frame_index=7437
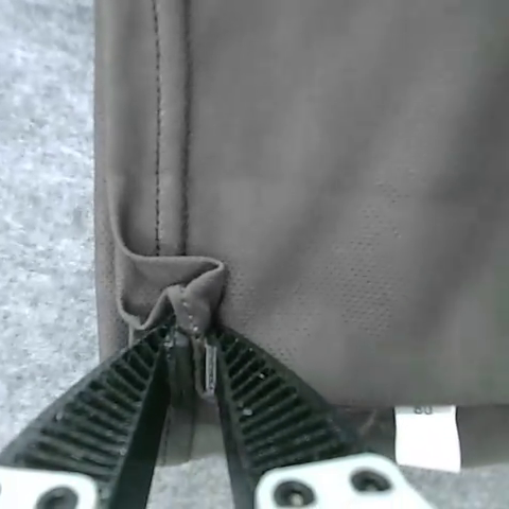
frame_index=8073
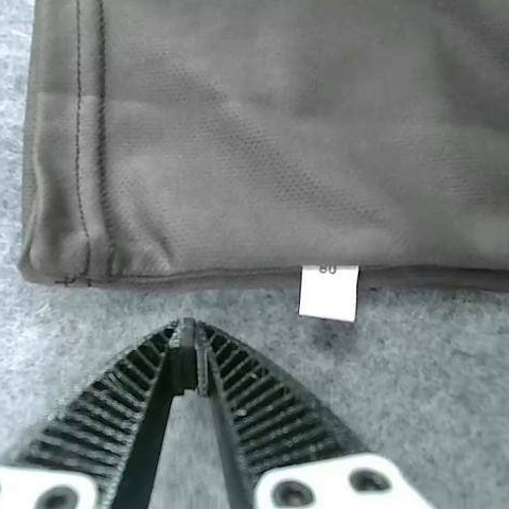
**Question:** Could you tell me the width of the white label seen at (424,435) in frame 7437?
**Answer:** Approximately 16 millimetres.

